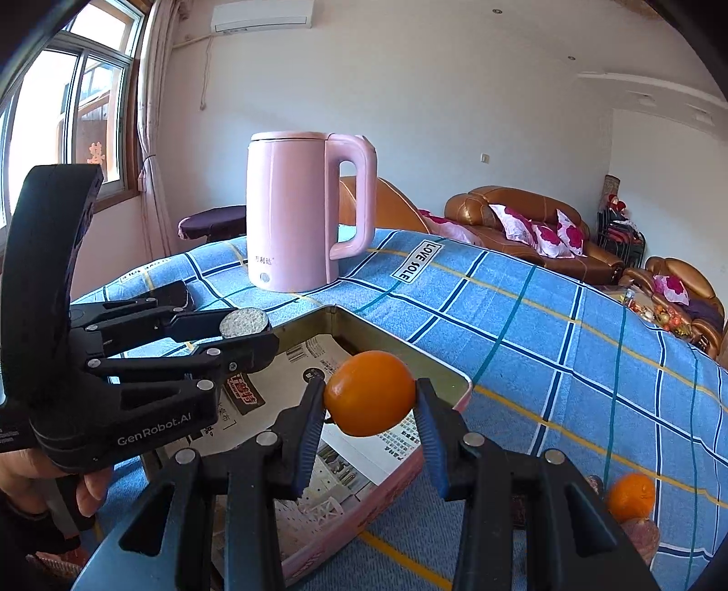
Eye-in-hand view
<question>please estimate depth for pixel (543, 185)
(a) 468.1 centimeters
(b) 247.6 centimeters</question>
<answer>b</answer>
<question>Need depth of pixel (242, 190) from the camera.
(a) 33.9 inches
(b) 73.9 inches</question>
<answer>b</answer>
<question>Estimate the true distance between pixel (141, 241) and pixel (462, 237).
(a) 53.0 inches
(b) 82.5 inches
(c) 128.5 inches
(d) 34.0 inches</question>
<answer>b</answer>
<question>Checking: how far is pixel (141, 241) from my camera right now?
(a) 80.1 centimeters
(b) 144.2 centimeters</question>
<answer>b</answer>
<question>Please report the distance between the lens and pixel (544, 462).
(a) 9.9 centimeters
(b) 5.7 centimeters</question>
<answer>b</answer>
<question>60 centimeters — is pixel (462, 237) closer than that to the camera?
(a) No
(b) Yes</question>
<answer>a</answer>
